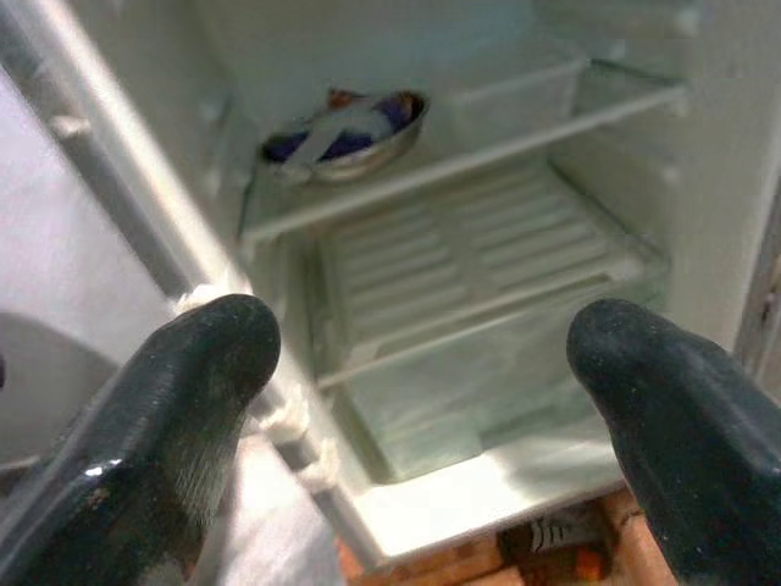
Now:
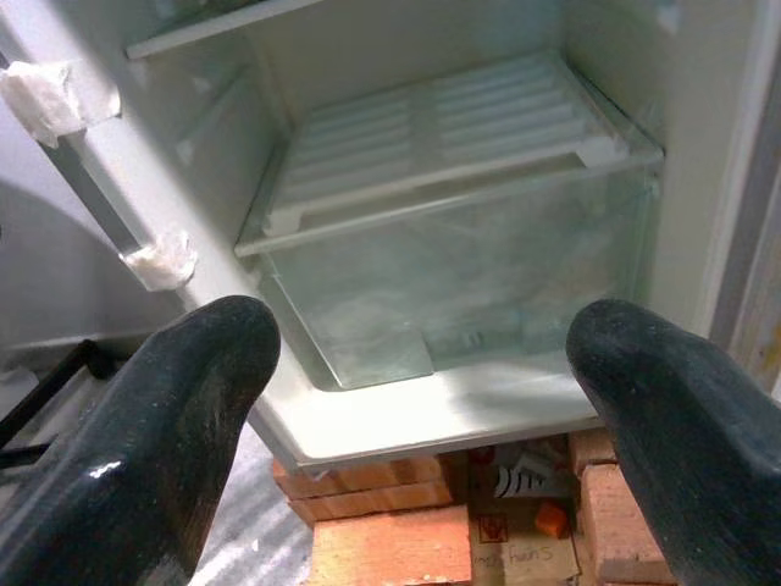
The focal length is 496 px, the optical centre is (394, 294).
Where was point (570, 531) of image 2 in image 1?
[608, 572]
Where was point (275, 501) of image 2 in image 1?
out of view
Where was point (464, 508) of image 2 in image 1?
[514, 569]
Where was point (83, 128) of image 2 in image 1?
hidden
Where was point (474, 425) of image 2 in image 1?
[528, 500]
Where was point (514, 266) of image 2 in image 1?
[552, 359]
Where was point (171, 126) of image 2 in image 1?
[270, 289]
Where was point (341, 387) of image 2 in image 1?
[400, 479]
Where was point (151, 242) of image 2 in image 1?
[283, 405]
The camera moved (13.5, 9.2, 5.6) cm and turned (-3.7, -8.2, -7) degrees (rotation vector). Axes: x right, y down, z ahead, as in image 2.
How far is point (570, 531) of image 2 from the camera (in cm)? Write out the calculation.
Match in image 1: (608, 572)
Lens distortion: small
Without the rotation = (608, 572) rotated by (3.7, 8.2, 7) degrees = (652, 578)
Parallax in x = 652 − 570 = 82 px
Pixels from centre = 652 − 394 = 258 px
Depth = (focal length × move right − pixels from centre × move ahead) / parallax = (496 × 13.5 − 258 × 5.6) / 82 = (6696 − 1444.8) / 82 = 5251.2 / 82 = 64.0 cm
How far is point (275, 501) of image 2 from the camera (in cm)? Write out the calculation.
Match in image 1: out of view, so can't triangulate
Estimated depth ≈ 78.8 cm
